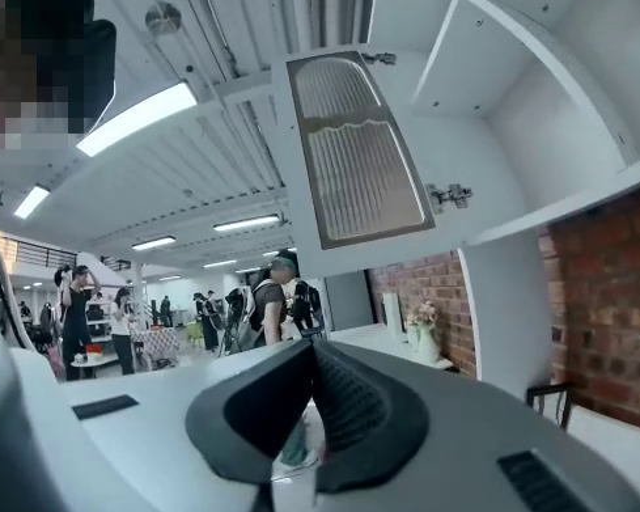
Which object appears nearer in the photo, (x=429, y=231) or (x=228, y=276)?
(x=429, y=231)

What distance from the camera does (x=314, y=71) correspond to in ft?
1.316

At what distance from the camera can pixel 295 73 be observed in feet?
1.326

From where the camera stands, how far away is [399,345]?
1.251 metres

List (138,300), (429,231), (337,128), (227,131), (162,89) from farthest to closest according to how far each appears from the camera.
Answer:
(138,300), (227,131), (162,89), (337,128), (429,231)

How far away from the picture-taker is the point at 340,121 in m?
0.372

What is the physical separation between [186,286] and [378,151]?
5.523m

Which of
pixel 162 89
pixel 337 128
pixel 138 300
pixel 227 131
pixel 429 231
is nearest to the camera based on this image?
pixel 429 231

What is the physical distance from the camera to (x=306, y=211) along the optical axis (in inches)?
13.64

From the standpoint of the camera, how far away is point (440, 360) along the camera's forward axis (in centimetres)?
86.6

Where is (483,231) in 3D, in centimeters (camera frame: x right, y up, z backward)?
(31.4, 4.5, -31.8)

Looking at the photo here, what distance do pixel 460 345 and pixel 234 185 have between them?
10.417 ft

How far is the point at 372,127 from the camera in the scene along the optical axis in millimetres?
365

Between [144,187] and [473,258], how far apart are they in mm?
3478

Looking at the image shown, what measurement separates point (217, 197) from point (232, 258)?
1985 millimetres

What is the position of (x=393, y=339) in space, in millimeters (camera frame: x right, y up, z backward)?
(552, -634, -1396)

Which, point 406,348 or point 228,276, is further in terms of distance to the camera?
point 228,276

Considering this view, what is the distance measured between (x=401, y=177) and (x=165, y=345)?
5168mm

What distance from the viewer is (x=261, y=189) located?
3.083m

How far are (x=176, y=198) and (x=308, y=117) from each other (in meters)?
3.306

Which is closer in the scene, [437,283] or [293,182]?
[293,182]

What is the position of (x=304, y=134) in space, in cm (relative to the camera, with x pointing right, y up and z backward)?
(-3.2, 25.5, -37.3)

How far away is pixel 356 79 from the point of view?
1.277 feet
